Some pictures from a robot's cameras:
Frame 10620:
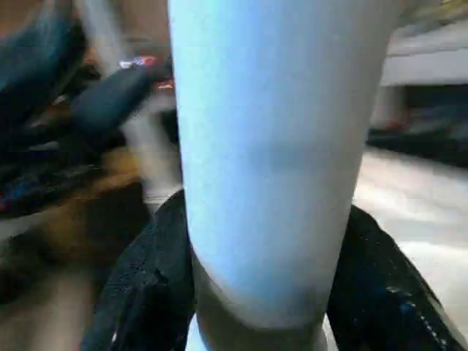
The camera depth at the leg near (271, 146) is 0.051 m.
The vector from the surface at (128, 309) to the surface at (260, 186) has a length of 0.036 m.
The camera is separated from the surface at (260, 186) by 0.055 m.
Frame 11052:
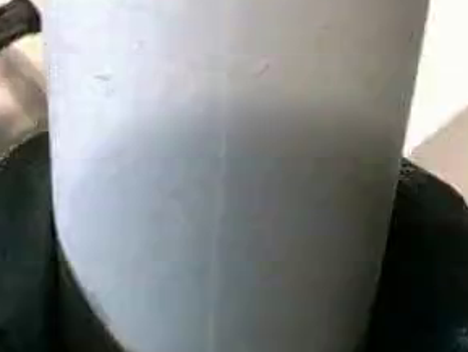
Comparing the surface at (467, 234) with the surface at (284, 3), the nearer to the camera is the surface at (284, 3).
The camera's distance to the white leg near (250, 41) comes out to 0.054 m.
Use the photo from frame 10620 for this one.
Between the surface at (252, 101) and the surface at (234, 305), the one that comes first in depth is the surface at (252, 101).
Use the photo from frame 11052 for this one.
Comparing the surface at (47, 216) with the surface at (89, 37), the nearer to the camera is the surface at (89, 37).
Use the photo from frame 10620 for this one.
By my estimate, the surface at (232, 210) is 0.058 m from the camera.
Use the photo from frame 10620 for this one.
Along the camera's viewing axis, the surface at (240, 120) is 0.050 m out.
